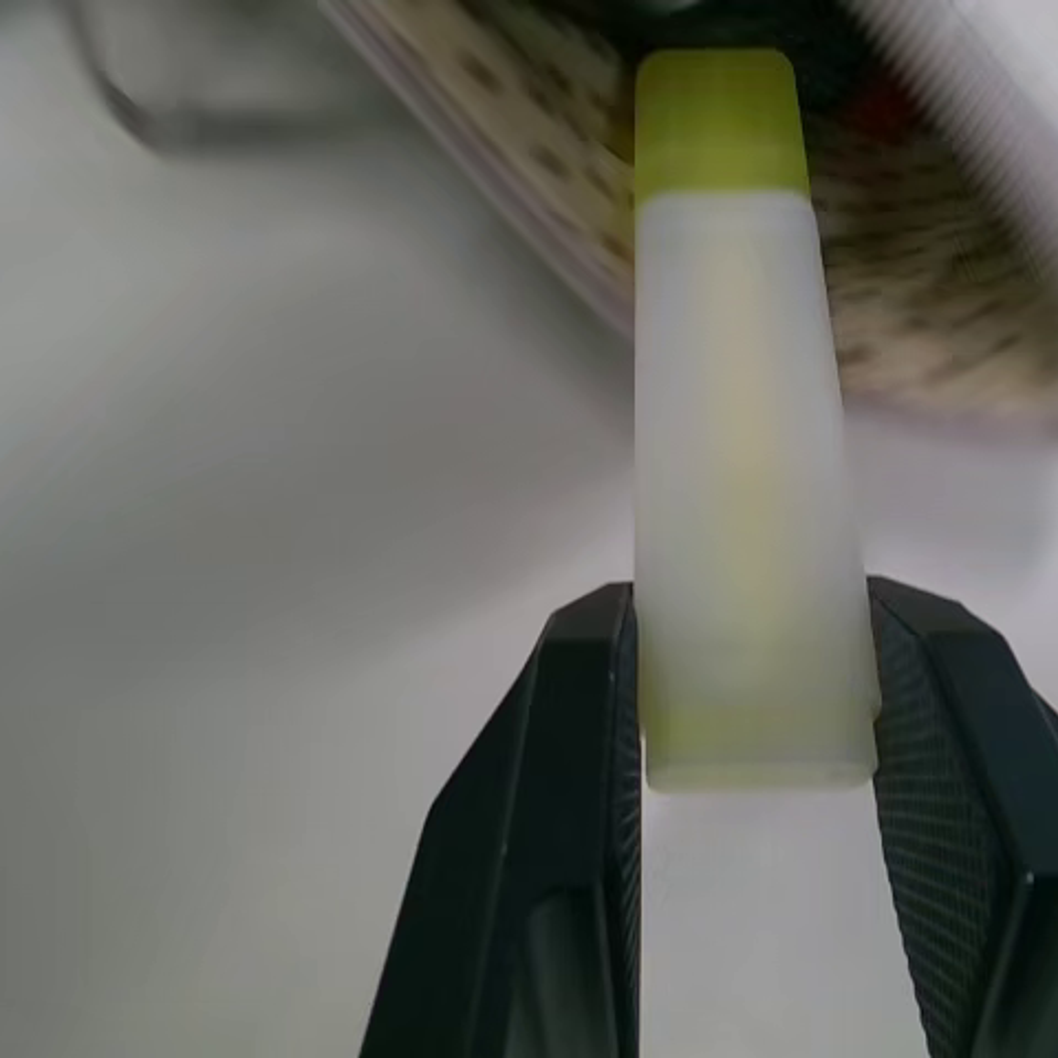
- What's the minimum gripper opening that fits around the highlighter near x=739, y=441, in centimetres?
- 2.3 cm
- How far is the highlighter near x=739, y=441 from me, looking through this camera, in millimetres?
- 94 mm
